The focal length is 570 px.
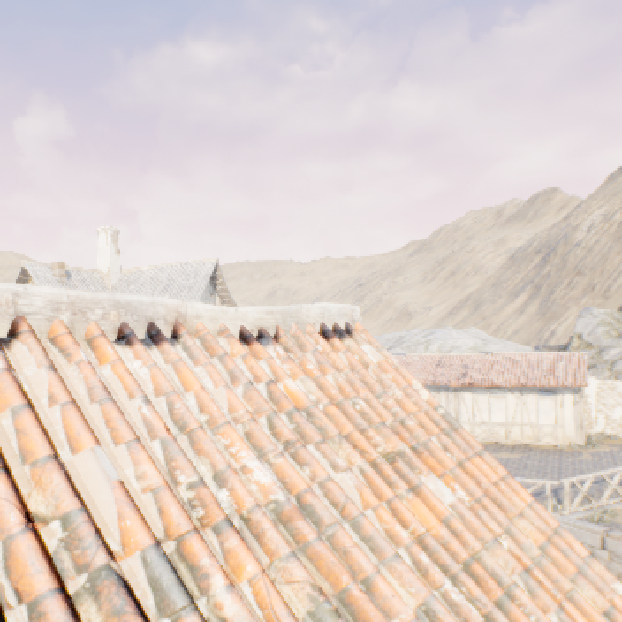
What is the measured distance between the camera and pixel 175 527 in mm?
1912

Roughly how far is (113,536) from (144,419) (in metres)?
0.59

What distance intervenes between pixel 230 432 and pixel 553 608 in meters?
1.95

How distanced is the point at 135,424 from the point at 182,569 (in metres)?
0.66

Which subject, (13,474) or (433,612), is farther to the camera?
(433,612)

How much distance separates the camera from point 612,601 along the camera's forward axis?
3571 millimetres

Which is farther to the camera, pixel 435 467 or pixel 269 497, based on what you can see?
pixel 435 467

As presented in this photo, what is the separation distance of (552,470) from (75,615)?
85.5ft

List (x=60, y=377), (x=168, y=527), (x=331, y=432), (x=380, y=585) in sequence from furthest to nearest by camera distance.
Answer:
1. (x=331, y=432)
2. (x=380, y=585)
3. (x=60, y=377)
4. (x=168, y=527)

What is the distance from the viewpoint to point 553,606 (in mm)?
3059

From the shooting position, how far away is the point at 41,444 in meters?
1.79

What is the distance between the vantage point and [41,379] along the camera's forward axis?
2.06 metres

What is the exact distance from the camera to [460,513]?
3.29m

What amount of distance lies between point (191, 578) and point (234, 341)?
1.60 m

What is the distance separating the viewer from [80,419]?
6.54 ft

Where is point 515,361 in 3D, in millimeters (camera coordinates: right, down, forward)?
(10627, 2918, 32624)

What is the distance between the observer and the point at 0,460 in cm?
166

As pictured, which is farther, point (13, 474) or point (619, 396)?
point (619, 396)

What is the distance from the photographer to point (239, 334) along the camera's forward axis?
11.3 feet

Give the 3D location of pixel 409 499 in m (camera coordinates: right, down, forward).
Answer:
(0.49, 1.01, 3.06)

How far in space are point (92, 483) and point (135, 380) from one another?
612 millimetres

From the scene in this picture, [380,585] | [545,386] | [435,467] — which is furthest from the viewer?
[545,386]

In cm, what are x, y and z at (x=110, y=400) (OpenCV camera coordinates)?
(-82, 37, 218)
